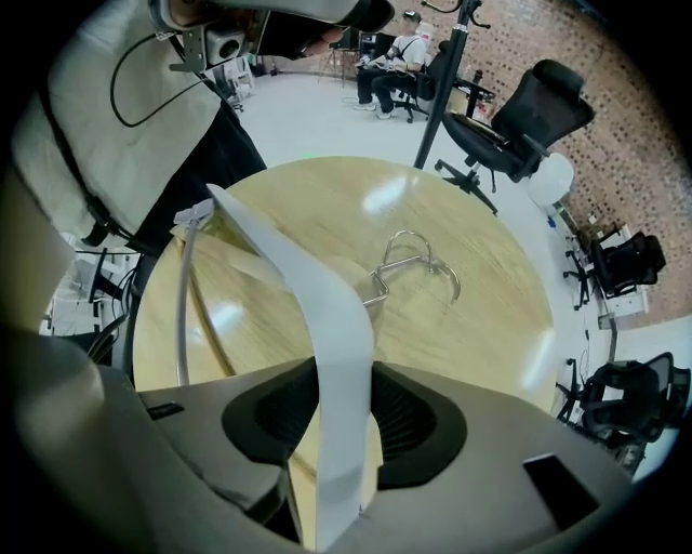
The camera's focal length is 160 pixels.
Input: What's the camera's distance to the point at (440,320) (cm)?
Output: 24.2 centimeters
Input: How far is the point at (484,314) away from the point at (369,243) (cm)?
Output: 25.4 centimeters
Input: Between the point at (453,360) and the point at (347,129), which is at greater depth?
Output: The point at (347,129)
